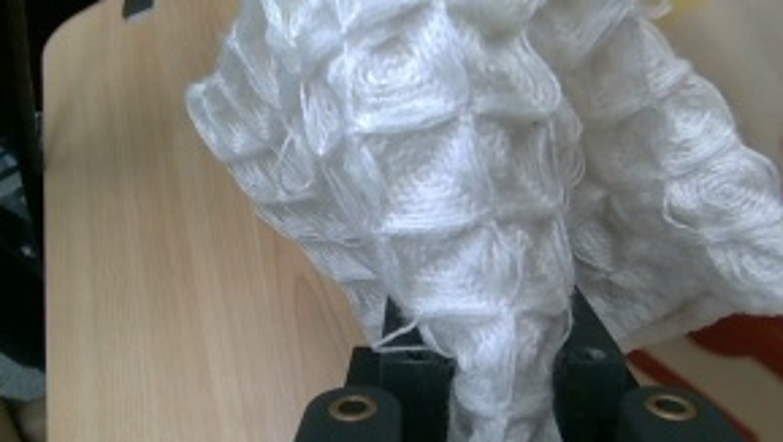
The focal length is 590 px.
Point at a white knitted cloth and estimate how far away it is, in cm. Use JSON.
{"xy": [461, 123], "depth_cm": 7.3}
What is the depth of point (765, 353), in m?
0.177
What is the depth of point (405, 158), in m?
0.074
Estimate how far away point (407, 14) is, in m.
0.073
